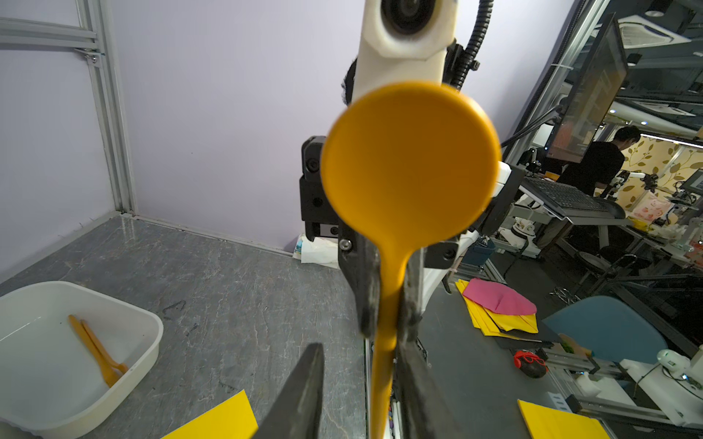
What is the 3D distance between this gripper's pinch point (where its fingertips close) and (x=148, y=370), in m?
0.498

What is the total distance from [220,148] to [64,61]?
0.314 m

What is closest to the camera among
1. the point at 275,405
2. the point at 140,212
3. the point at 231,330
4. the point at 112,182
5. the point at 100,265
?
the point at 275,405

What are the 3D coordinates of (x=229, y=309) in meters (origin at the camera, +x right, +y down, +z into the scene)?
(-0.278, 0.192, 0.542)

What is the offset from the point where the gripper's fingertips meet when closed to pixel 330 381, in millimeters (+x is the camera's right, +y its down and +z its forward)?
(-49, 249, 387)

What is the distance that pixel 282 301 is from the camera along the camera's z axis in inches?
23.64

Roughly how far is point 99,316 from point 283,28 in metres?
0.643

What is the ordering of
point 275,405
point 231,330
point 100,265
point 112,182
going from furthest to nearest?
point 112,182
point 100,265
point 231,330
point 275,405

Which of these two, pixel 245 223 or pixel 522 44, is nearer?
pixel 522 44

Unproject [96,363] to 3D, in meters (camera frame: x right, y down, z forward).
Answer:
(-0.421, 0.222, 0.399)

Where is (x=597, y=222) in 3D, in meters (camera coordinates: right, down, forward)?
(0.610, 0.016, 0.624)

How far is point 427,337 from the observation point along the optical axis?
0.633m

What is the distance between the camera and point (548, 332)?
0.747 m

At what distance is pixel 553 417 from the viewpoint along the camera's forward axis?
1.753 ft

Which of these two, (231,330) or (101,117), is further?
(101,117)

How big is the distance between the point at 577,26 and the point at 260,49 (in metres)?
0.705

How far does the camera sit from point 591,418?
557 mm

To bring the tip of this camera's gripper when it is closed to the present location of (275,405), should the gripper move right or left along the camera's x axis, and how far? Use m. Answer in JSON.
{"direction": "left", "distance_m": 0.022}

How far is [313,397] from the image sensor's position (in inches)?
3.24

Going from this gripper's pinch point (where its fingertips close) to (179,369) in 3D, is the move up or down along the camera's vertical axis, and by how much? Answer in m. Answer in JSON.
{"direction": "down", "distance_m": 0.197}

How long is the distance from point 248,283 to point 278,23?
572 mm

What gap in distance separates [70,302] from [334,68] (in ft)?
2.200

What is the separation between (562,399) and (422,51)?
82.4cm

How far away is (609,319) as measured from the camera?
1082 mm

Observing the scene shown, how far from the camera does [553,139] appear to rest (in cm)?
50.2

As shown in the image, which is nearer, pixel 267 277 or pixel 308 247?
pixel 267 277

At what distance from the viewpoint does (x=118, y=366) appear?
0.395 meters
